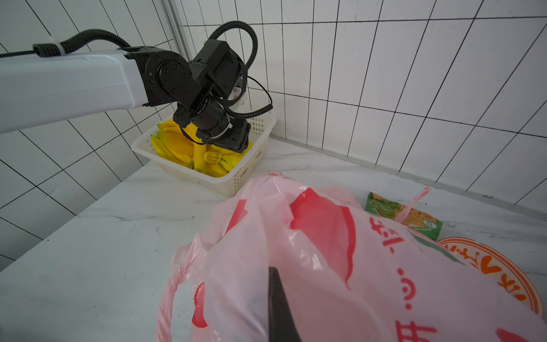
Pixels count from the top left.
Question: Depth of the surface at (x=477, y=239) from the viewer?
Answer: 35.6 cm or so.

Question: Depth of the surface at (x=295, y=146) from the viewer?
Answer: 59.9 cm or so.

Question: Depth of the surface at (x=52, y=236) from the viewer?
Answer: 47.2 cm or so.

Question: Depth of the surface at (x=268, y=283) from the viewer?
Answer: 8.7 cm or so.

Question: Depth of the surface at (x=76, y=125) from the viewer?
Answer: 50.8 cm or so.

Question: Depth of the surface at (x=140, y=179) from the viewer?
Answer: 57.6 cm or so.

